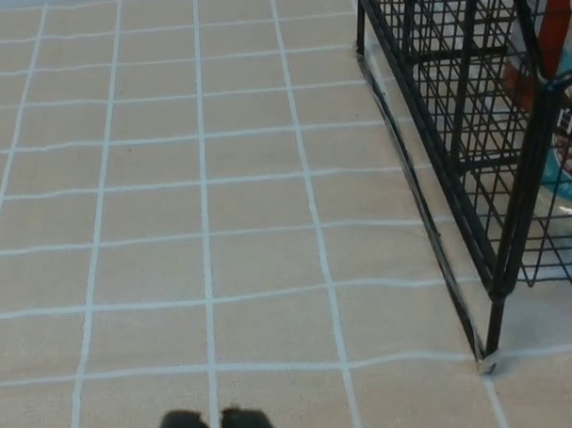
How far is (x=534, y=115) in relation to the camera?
23.2cm

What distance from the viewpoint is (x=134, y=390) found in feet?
0.97

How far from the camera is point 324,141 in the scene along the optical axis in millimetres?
418

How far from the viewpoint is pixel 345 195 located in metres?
0.38

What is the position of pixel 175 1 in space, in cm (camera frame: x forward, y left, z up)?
(54.2, 7.0, 13.5)

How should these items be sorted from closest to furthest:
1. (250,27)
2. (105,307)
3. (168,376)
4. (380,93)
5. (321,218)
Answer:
(168,376) → (105,307) → (321,218) → (380,93) → (250,27)

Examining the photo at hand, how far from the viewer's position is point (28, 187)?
39.4cm

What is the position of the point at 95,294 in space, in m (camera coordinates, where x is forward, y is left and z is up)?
(0.336, 0.076, -0.033)

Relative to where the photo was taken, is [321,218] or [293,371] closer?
[293,371]

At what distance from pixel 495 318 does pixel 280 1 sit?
31.4 centimetres

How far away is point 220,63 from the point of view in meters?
0.48

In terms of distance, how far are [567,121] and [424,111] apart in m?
0.09

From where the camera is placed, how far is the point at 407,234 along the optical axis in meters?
0.36

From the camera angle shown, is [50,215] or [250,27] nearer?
[50,215]

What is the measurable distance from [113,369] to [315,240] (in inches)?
4.09

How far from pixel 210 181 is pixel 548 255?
14.9 centimetres

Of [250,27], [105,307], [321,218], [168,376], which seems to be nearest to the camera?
[168,376]

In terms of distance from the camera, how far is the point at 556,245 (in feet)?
1.16

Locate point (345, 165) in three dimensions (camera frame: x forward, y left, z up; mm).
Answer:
(402, -27, 23)

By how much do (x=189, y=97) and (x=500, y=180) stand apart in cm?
17.0

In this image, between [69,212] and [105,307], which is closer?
[105,307]

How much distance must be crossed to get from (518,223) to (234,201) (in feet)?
0.51

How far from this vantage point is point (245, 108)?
44.4 centimetres
